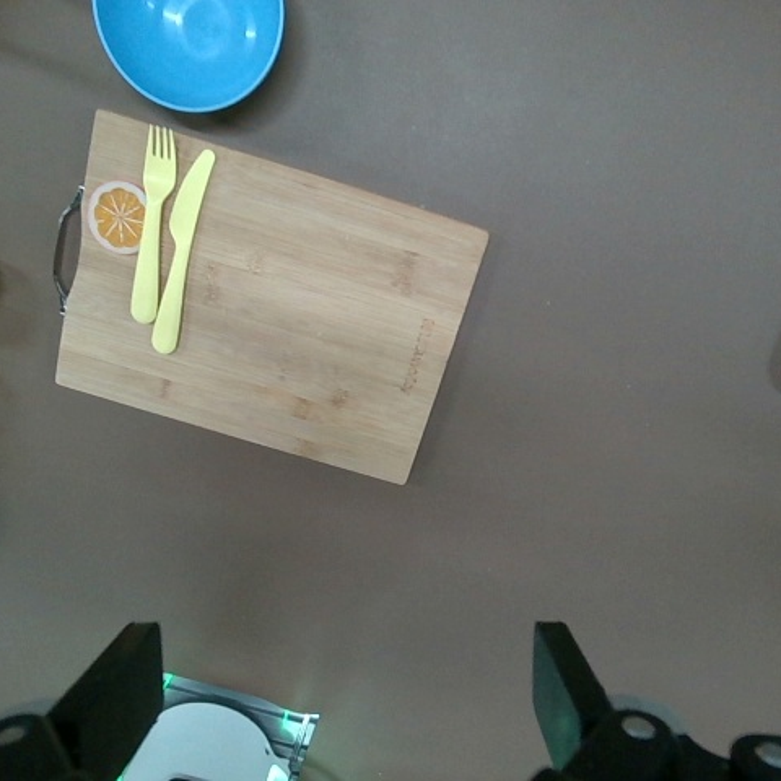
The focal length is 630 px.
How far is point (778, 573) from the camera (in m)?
0.613
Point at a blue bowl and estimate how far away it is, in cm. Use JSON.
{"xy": [191, 46], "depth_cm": 48.7}
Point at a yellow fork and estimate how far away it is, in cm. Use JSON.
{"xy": [152, 226], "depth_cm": 51.6}
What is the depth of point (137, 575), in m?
0.631
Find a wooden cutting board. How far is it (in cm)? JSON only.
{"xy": [303, 327], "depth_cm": 54.5}
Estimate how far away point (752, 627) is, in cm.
63.0
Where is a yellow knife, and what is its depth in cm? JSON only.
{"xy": [183, 248], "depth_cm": 52.4}
